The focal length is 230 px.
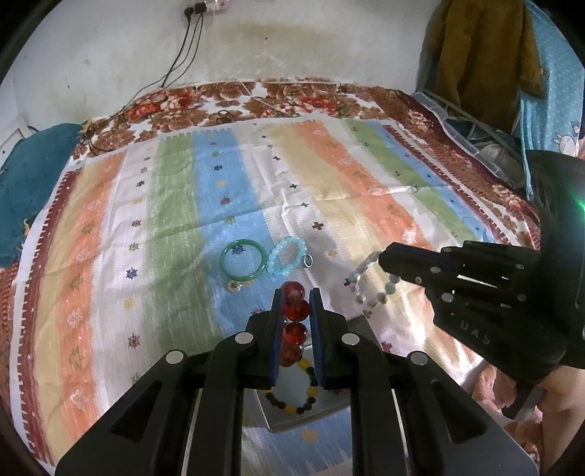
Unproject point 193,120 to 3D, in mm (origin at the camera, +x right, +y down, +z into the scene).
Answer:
(-344, -405, 616)

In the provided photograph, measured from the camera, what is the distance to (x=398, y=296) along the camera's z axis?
32.6cm

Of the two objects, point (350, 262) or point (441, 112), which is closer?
point (350, 262)

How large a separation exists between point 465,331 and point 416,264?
0.064 metres

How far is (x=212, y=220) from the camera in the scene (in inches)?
14.94

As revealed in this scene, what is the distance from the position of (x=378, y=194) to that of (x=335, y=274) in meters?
0.249

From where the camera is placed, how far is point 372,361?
0.063 metres

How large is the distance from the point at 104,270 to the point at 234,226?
256 millimetres

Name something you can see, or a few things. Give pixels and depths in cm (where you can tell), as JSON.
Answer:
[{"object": "pale bead bracelet", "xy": [360, 289]}, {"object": "red bead bracelet", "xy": [293, 326]}, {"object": "tray", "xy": [329, 409], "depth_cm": 21.5}]

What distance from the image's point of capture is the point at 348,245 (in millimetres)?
380

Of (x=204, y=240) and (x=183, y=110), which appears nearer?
(x=204, y=240)

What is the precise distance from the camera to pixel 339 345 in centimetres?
7.4

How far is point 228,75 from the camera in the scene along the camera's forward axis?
0.701 metres

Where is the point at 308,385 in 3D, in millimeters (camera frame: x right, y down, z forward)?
(15, 176, 235)

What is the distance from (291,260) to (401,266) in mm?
220

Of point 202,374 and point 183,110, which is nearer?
point 202,374

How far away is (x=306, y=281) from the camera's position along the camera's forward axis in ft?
1.082

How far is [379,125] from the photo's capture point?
77.5cm
